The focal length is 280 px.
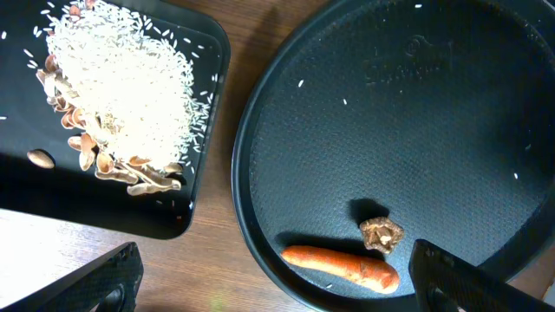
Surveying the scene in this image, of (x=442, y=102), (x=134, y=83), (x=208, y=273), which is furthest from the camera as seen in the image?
(x=208, y=273)

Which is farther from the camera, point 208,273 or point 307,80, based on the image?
point 208,273

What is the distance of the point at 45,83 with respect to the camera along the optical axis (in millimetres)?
233

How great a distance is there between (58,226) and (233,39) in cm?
25.5

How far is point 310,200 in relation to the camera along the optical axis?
291 mm

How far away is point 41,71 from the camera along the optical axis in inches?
9.22

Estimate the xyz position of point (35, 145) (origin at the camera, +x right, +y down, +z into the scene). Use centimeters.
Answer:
(-22.1, -1.1, 25.3)

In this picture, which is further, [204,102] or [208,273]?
[208,273]

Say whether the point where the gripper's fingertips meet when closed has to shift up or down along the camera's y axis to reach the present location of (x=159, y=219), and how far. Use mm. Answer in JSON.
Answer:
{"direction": "down", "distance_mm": 28}

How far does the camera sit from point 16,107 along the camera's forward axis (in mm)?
243

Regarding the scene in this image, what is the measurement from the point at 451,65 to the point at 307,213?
19.9cm

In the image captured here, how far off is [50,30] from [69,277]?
24.6 cm

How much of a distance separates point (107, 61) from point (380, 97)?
24.1 cm

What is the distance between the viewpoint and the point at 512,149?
29.2 centimetres

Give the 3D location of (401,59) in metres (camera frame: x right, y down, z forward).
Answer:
(0.112, -0.089, 0.256)

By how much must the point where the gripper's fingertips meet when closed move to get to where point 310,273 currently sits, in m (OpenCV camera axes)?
(0.038, 0.097, 0.221)

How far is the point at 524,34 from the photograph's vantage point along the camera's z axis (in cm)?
25.7

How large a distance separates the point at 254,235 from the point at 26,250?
237mm

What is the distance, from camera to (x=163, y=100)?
0.809 ft

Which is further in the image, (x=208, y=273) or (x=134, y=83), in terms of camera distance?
(x=208, y=273)

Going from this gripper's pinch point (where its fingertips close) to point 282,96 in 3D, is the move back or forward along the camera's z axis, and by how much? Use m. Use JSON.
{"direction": "forward", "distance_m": 0.162}

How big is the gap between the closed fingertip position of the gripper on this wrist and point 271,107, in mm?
182

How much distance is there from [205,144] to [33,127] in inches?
6.02

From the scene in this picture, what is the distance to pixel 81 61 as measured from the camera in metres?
0.228

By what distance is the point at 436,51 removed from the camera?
0.256m

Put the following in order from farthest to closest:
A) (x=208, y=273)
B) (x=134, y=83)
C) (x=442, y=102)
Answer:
(x=208, y=273), (x=442, y=102), (x=134, y=83)

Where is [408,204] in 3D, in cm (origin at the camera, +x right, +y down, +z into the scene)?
(14.0, 5.1, 30.2)
